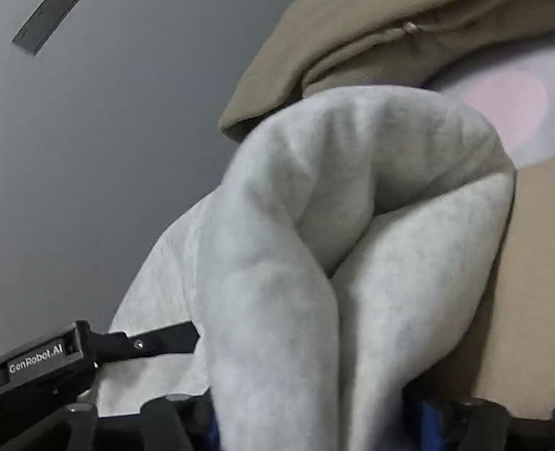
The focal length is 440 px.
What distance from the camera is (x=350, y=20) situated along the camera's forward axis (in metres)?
0.287

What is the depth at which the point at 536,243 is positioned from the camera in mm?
116

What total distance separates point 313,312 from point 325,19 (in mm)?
292

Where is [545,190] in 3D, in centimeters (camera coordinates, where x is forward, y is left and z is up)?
(12.2, -8.4, 1.3)

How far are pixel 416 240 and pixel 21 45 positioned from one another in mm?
1322

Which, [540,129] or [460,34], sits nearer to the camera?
[540,129]

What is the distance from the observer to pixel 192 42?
129.9cm

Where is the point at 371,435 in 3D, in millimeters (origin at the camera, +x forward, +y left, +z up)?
(91, -20, -47)

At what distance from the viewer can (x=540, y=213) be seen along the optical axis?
4.71 inches

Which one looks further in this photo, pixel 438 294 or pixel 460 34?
pixel 460 34

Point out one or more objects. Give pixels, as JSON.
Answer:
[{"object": "grey garment", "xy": [350, 229]}]

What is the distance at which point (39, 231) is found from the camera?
1.087 meters

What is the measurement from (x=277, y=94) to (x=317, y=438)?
308 millimetres

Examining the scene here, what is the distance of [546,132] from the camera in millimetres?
191

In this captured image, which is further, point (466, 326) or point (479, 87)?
point (479, 87)

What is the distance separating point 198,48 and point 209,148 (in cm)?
32.4

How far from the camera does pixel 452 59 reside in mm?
259

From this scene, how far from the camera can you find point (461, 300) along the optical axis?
0.105 meters
